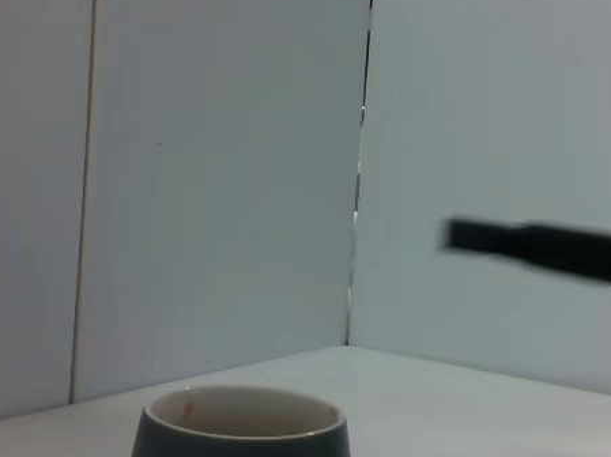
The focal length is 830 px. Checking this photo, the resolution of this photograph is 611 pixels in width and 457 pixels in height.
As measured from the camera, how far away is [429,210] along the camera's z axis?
904 mm

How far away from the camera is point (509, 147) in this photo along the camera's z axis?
0.856m

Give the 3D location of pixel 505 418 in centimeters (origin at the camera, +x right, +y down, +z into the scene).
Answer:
(16.4, 15.6, 69.0)

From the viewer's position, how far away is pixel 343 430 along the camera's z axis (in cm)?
32.1

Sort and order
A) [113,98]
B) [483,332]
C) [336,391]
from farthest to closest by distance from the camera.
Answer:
[483,332] → [336,391] → [113,98]

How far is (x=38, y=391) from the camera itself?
60.8 centimetres

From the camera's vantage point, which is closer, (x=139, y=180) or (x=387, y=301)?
(x=139, y=180)

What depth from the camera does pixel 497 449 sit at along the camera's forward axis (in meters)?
0.600

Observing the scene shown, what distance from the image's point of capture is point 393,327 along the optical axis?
3.051 ft

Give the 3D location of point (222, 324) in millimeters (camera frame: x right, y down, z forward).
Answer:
(-78, 90, 773)

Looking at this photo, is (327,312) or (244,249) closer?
(244,249)

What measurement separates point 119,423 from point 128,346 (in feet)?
0.293

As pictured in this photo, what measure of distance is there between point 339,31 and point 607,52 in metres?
0.266

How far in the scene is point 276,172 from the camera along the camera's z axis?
0.816m

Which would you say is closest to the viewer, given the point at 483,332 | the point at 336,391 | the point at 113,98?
the point at 113,98

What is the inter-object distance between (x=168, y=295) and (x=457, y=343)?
34.1 centimetres

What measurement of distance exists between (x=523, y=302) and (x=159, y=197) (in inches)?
15.50

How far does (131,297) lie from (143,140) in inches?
5.04

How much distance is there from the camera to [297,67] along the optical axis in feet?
2.706

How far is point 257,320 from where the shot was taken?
0.816 metres

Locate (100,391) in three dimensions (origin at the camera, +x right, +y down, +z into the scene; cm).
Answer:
(-16.3, 12.9, 65.8)

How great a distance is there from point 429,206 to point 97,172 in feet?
1.319
